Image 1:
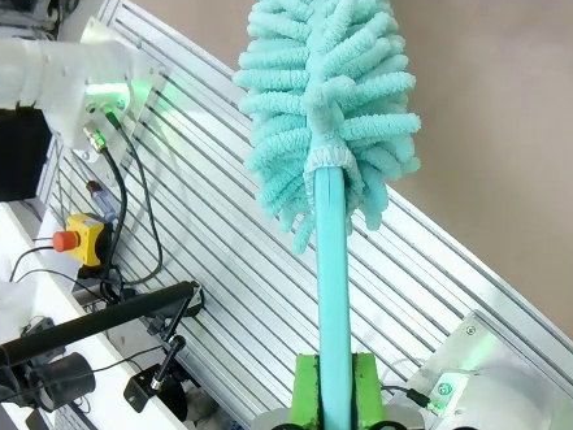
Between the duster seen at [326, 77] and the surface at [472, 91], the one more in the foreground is the duster seen at [326, 77].
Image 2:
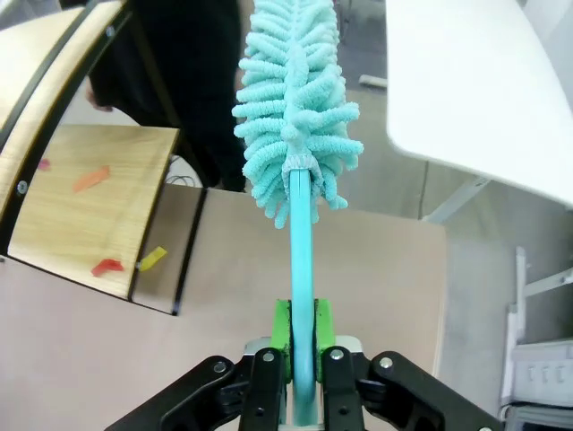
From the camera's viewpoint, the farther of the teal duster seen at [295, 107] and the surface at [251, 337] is the surface at [251, 337].
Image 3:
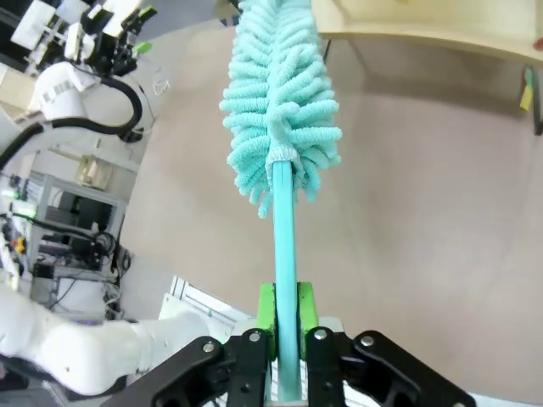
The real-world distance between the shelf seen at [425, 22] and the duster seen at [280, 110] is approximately 11.1 inches.
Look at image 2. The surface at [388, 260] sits 18.6 inches from the camera.
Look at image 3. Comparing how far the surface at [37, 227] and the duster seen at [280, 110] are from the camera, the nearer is the duster seen at [280, 110].
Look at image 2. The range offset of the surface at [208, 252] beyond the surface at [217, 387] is 14.9 inches.
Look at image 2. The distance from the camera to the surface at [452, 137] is 21.9 inches.
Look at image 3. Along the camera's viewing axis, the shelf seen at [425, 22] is 10.8 inches out.
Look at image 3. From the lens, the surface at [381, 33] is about 11.8 inches away.
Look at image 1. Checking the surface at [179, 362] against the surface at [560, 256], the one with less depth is the surface at [560, 256].
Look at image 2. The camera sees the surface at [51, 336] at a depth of 16.4 inches.
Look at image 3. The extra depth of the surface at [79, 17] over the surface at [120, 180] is 40.7 inches.
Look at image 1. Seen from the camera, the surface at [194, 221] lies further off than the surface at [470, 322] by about 8.0 inches.
